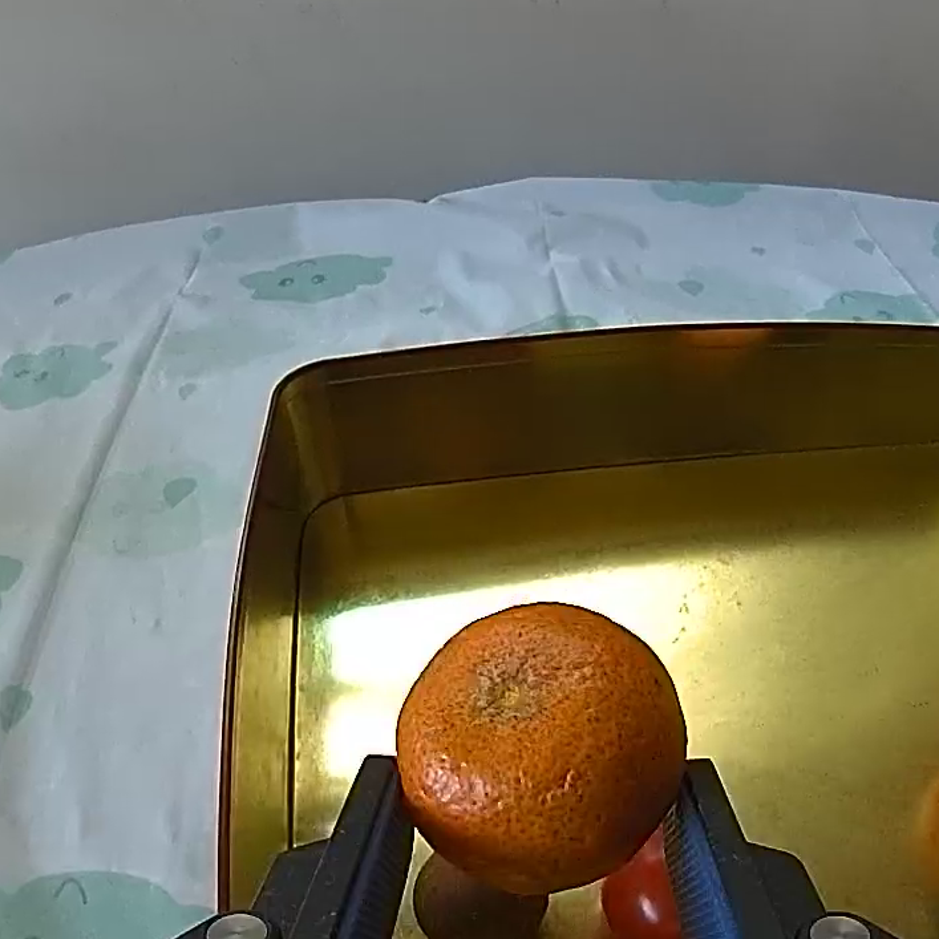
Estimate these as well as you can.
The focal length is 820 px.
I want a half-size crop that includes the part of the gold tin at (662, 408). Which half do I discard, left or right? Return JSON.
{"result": "left"}
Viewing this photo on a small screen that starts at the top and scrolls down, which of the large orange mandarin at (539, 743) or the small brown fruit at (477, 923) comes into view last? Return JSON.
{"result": "the small brown fruit"}
